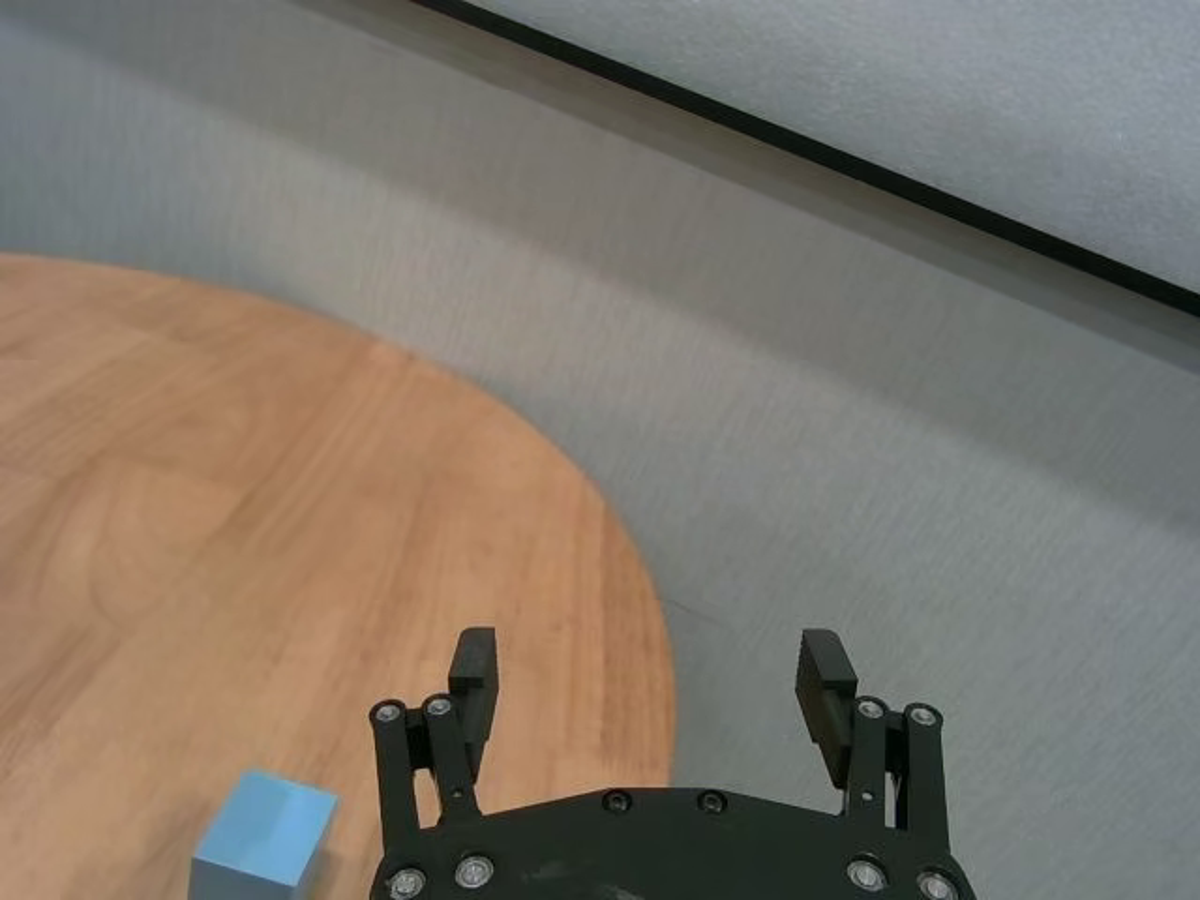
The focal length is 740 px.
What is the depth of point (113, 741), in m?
0.25
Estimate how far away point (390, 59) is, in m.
0.51
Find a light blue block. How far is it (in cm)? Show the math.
Position in the image: (255, 854)
Opposite edges: (209, 830), (315, 863)
Apparent size = √((315 − 209)² + (863 − 830)²) = 111 px
True size ≈ 3.2 cm
Distance from the camera = focal length × true size / apparent size = 740 × 3.2 / 111 = 21.3 cm
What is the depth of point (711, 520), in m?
0.59
